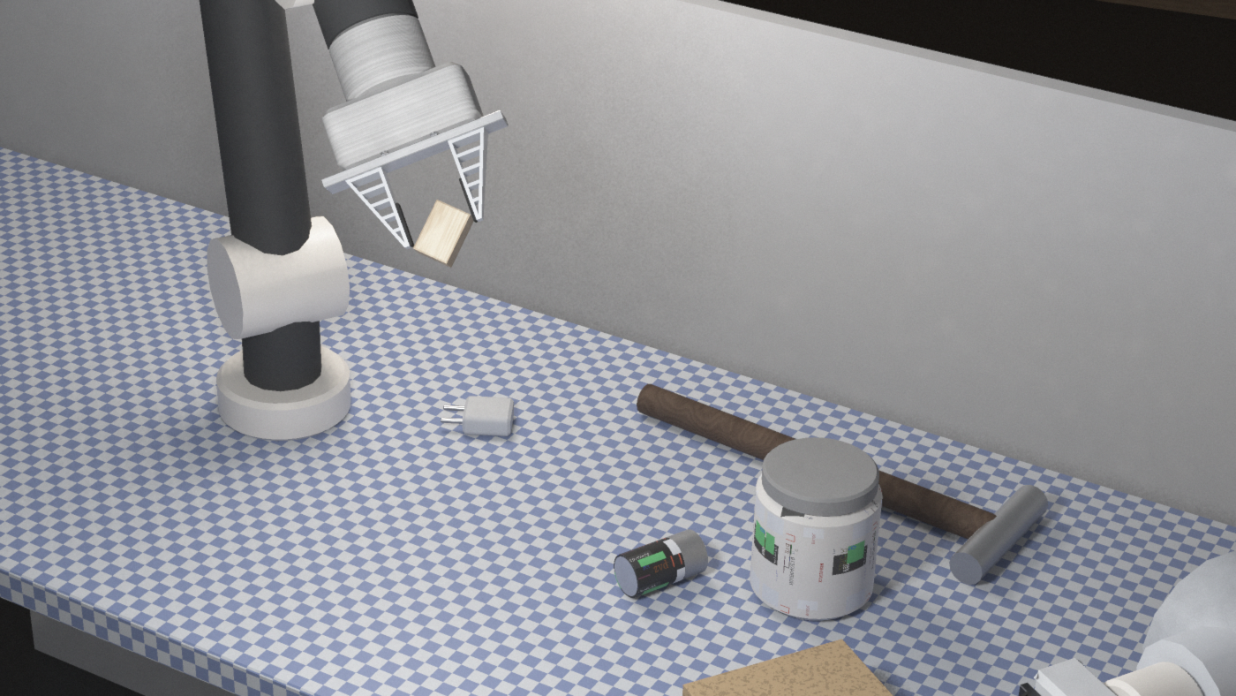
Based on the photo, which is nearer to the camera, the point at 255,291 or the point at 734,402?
the point at 255,291

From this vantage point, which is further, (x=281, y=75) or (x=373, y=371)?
(x=373, y=371)

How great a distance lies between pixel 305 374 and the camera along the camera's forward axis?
1.845 metres

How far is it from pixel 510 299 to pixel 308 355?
21.03 inches

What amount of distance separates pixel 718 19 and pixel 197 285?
52.0 cm

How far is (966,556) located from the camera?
5.549 ft

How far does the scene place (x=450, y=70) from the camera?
4.867 feet

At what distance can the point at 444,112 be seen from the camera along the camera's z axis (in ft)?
4.854

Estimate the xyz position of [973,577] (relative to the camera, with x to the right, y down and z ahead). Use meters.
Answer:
(0.259, 0.167, 1.696)

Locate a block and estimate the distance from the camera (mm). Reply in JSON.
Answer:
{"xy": [443, 233], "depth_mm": 1481}

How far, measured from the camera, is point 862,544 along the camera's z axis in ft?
5.357

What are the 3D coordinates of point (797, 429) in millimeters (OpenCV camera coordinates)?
(145, 66, 1878)

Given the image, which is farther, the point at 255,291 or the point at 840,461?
the point at 255,291

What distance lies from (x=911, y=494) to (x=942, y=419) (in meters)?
0.401

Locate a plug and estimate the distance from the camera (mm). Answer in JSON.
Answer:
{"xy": [484, 416], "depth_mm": 1849}

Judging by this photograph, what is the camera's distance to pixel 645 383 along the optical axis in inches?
76.13

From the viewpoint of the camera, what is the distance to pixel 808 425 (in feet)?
6.183

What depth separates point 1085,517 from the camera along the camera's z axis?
5.844ft

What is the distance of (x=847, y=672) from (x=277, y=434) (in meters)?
0.538
